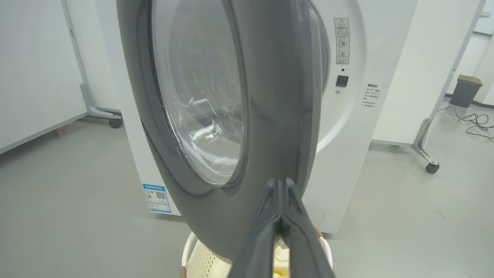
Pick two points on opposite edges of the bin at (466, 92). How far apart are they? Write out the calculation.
Actual span ≈ 23.5 cm
Edge pixels: (455, 88), (475, 95)
Span in the image = √((475 - 455)² + (95 - 88)²) = 21 px
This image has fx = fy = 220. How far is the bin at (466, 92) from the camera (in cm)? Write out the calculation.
Distance = focal length × actual span / span in the image = 220 × 23.5 / 21 = 246.2 cm
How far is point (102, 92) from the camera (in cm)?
112.4
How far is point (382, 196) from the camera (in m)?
0.876
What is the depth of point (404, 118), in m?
1.127
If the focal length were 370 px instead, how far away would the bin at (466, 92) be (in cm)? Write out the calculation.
Distance = focal length × actual span / span in the image = 370 × 23.5 / 21 = 414.0 cm
